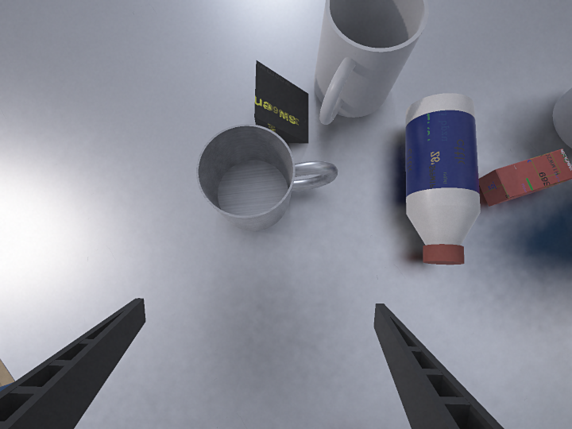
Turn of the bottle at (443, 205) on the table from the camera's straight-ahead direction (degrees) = 1
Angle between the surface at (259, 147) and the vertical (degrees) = 2
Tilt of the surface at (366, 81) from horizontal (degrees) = 90
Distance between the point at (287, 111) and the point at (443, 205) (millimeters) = 153
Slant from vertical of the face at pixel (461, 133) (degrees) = 79
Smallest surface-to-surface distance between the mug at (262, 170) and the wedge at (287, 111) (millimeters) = 18
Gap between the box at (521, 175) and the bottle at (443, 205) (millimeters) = 18
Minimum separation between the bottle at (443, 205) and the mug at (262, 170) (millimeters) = 62
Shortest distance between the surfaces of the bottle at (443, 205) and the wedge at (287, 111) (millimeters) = 87
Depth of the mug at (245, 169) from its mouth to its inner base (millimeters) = 62
